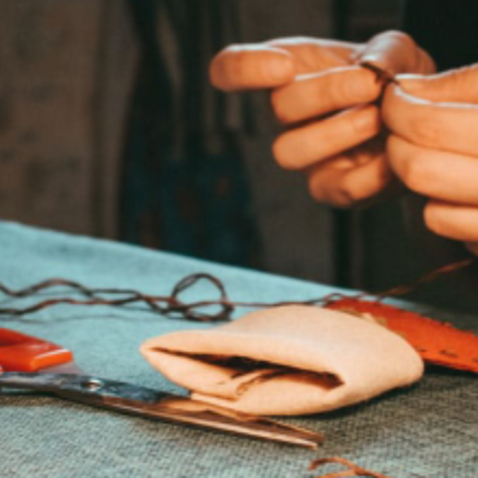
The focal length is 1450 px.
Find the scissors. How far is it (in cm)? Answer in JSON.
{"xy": [22, 372], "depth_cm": 55.5}
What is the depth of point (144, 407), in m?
0.51
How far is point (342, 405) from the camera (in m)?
0.50
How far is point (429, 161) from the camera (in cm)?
61.3
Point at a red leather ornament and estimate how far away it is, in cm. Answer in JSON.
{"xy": [437, 340], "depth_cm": 57.1}
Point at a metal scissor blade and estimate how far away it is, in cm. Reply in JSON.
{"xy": [151, 407], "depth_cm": 50.8}
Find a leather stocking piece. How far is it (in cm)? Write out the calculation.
Position in the image: (285, 361)
Endpoints: (148, 361), (420, 361)
Size in pixels = 420 - 148 = 272 px
Physical size ≈ 9.8 cm
Distance = focal length * physical size / size in pixels = 1450 * 9.8 / 272 = 52.2 cm
